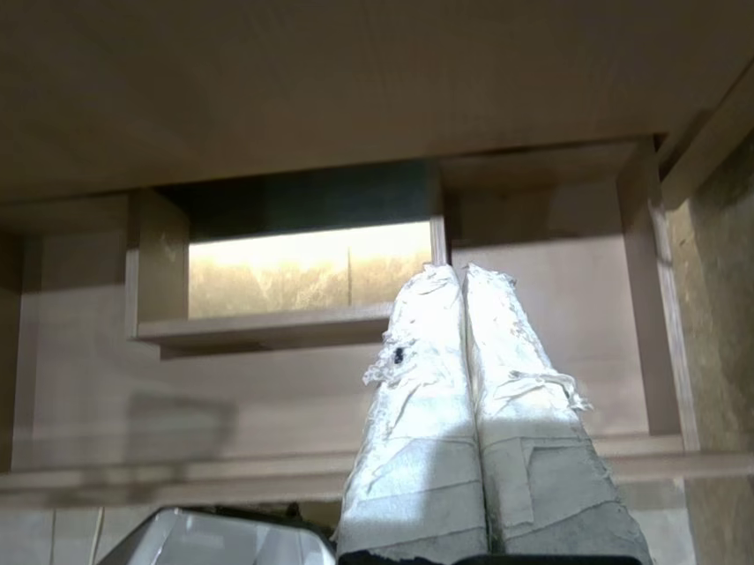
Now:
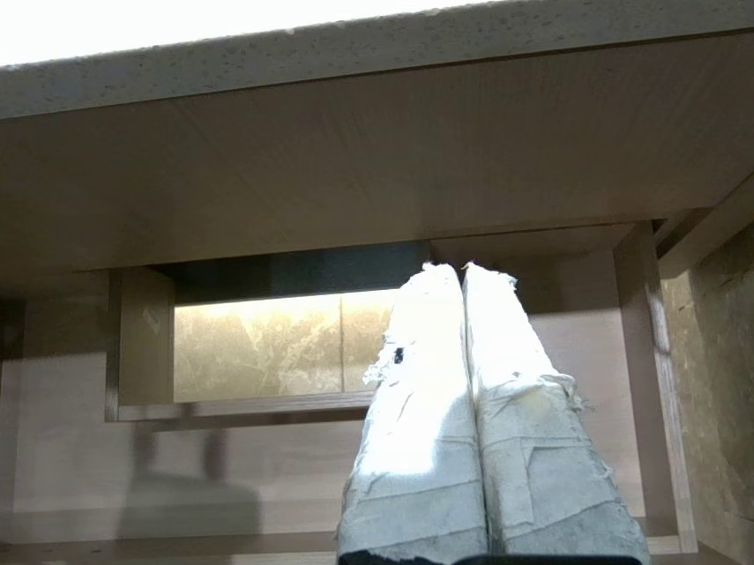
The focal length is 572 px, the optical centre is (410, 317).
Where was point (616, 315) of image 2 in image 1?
[619, 240]
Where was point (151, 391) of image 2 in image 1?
[168, 315]
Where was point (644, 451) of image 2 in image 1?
[647, 366]
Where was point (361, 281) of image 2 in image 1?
[370, 215]
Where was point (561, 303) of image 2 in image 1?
[564, 229]
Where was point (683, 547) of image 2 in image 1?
[686, 445]
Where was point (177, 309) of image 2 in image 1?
[192, 246]
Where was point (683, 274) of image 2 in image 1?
[684, 204]
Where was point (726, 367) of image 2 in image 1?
[726, 287]
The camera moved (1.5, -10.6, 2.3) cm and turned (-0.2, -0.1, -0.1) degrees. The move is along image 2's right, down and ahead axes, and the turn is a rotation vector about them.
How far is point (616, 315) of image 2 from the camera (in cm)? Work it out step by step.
Same point in image 1: (619, 240)
Lens distortion: small
Without the rotation = (619, 240) rotated by (0.2, 0.1, 0.1) degrees = (620, 238)
Parallax in y = 238 - 315 = -77 px
Pixels from centre = 238 - 317 = -79 px
Depth = (focal length * move down - pixels from centre * move ahead) / parallax = (572 * (-10.6) - (-79) * 2.3) / (-77) = (-6063.2 - (-181.7)) / (-77) = -5881.5 / (-77) = 76.4 cm
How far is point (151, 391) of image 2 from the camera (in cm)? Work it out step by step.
Same point in image 1: (168, 315)
Lens distortion: small
Without the rotation = (168, 315) rotated by (0.2, 0.1, 0.1) degrees = (169, 313)
Parallax in y = 313 - 391 = -78 px
Pixels from centre = 313 - 317 = -4 px
Depth = (focal length * move down - pixels from centre * move ahead) / parallax = (572 * (-10.6) - (-4) * 2.3) / (-78) = (-6063.2 - (-9.2)) / (-78) = -6054 / (-78) = 77.6 cm
